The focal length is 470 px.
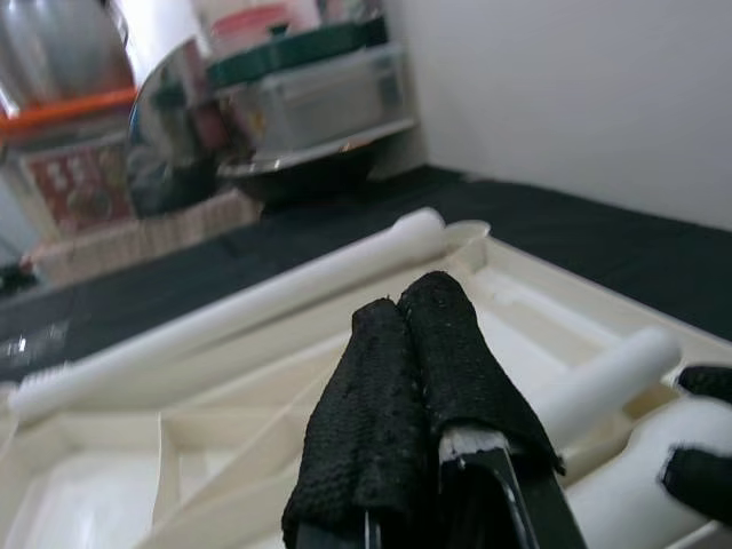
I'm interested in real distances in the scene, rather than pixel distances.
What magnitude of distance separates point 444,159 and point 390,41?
9.14 inches

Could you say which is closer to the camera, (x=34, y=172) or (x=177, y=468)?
(x=177, y=468)

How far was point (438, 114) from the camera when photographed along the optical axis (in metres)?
0.792

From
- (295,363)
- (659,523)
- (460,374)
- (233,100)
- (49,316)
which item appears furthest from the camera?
(233,100)

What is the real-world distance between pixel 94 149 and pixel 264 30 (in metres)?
0.466

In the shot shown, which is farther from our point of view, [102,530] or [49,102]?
[49,102]

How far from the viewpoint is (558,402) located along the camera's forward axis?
207 millimetres

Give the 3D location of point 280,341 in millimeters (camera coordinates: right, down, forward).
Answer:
(-76, 55, 394)

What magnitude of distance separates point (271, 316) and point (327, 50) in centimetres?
54.1

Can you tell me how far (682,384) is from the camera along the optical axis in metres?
0.215

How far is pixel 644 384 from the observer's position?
0.219 m

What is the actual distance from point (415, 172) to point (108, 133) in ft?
2.091

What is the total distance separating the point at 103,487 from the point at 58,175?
85.5 centimetres

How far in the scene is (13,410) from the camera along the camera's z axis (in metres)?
0.340

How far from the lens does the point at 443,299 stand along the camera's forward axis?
86 millimetres

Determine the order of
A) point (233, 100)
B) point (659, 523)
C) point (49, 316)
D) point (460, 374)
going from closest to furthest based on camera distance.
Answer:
point (460, 374) < point (659, 523) < point (49, 316) < point (233, 100)

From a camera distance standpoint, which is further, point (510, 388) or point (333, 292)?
point (333, 292)

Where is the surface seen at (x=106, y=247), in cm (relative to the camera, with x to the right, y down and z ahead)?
(-56.3, -6.2, 98.9)

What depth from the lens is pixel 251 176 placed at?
817mm

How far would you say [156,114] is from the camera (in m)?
0.988

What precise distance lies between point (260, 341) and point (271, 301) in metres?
0.035

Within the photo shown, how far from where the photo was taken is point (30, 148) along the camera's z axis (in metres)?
0.910

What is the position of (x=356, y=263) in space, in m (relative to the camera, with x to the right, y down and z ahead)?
(-0.013, -0.011, 0.417)
